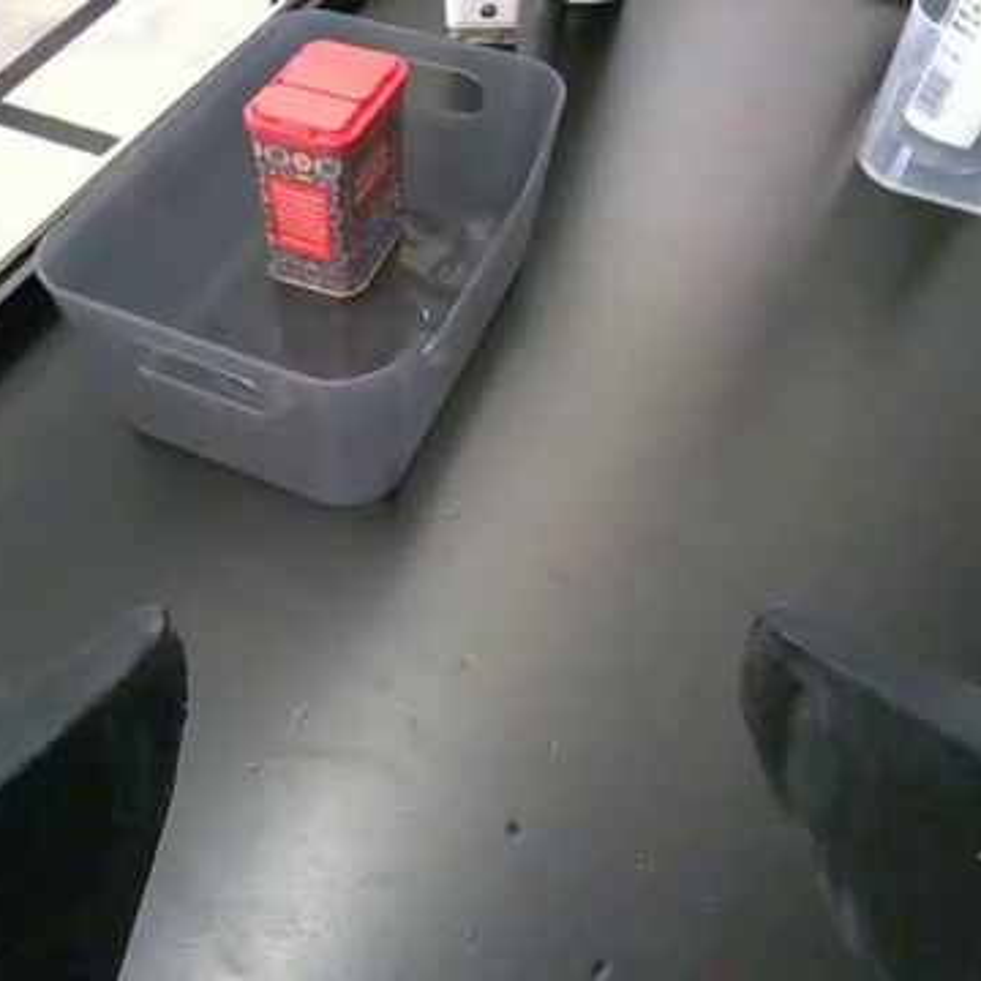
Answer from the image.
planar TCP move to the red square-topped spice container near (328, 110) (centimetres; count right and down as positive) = -3.2, -8.1
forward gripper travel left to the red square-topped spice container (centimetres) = 27.6
